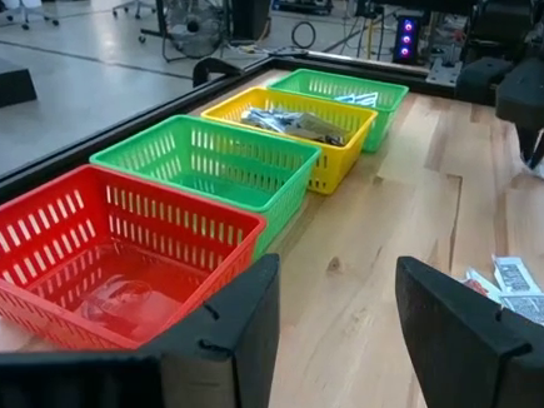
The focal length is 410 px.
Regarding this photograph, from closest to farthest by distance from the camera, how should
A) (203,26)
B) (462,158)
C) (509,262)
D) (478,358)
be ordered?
(478,358) < (509,262) < (462,158) < (203,26)

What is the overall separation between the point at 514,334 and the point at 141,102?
306.6 centimetres

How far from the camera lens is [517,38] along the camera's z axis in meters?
0.401

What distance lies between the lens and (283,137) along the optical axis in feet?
1.253

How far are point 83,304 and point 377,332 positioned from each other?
0.659 feet

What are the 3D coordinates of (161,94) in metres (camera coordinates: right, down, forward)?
(-0.795, -0.798, 3.015)

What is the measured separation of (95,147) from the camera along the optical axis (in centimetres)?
46.6

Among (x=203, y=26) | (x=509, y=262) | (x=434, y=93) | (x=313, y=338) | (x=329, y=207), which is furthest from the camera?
(x=203, y=26)

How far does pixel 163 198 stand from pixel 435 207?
26.3 cm

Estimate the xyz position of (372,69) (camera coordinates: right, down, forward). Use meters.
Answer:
(0.205, -0.275, 0.812)

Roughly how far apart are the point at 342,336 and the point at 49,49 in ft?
14.645

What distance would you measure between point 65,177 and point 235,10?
4616 millimetres

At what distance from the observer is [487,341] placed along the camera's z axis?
0.061 m

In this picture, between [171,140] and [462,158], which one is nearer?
[171,140]

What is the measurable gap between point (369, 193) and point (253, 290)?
0.353m

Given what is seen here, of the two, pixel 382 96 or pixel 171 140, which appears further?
pixel 382 96

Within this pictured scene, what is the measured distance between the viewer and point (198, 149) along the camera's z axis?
0.430 meters

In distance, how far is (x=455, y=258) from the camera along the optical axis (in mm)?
332

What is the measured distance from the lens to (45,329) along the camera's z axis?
242 millimetres

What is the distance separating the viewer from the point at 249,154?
40.5 centimetres

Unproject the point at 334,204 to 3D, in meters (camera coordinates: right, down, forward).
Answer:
(0.062, 0.001, 0.398)

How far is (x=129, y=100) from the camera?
290.2 cm

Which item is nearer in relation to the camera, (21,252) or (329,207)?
(21,252)
